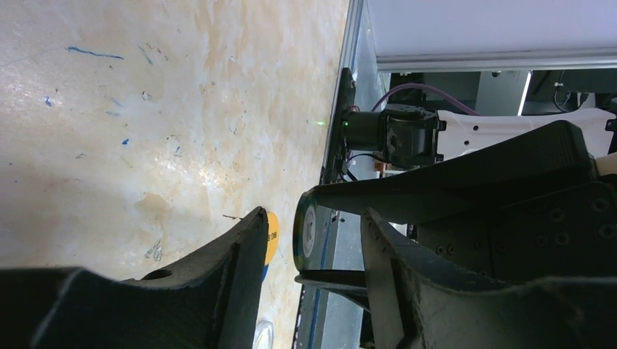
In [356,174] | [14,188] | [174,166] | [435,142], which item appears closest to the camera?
[14,188]

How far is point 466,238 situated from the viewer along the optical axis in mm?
162

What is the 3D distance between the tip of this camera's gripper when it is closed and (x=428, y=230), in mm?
77

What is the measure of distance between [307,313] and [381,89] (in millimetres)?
683

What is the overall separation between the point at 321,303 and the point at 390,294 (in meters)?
0.424

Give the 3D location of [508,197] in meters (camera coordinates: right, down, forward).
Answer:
(0.090, 0.010, 0.143)

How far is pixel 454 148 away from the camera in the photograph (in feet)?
1.403

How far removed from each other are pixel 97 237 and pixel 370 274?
120 millimetres

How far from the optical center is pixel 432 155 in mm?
439

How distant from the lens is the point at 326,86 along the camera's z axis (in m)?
0.440

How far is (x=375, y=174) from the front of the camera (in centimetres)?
76.3

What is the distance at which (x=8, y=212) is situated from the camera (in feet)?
0.352

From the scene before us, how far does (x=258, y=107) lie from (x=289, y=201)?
0.399 ft

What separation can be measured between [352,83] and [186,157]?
0.404 metres

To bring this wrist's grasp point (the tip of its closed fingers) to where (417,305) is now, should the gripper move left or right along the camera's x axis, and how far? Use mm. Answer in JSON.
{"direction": "right", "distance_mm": 22}

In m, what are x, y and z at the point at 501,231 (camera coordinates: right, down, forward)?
(0.089, 0.027, 0.148)

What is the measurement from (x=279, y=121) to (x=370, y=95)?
495mm

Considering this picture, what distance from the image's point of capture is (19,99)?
0.107 m

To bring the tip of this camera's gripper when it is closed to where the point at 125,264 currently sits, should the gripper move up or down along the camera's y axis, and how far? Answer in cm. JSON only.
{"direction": "down", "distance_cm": 2.5}

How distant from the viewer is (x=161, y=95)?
6.53 inches

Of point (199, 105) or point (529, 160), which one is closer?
point (529, 160)

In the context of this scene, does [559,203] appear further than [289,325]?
No

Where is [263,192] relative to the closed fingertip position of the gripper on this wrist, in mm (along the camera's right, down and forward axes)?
(-45, -3, 138)

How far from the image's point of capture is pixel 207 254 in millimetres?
90

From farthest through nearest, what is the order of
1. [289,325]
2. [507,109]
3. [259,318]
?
[507,109] > [289,325] > [259,318]

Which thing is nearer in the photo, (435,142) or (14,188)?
(14,188)

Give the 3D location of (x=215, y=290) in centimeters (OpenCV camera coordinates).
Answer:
(-2.2, 2.6, 7.1)
